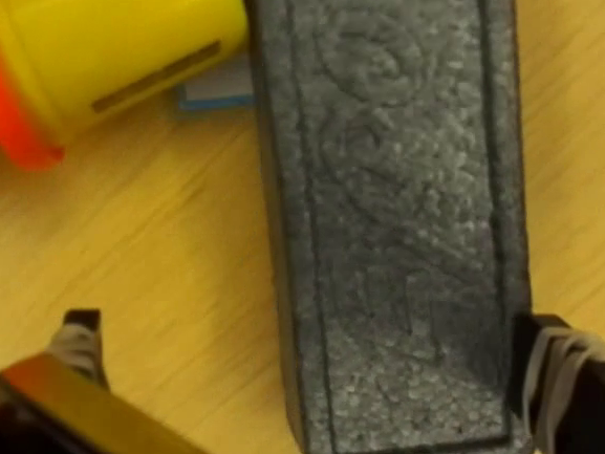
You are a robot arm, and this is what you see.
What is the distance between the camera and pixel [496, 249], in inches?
6.4 inches.

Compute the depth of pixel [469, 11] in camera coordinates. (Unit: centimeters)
15.5 centimeters.

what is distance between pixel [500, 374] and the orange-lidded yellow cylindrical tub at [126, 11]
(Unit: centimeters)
10.4 centimeters.

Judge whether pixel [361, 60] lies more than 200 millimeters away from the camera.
No.

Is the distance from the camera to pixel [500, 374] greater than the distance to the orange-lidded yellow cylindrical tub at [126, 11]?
Yes.

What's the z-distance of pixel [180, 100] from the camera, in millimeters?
180 millimeters.

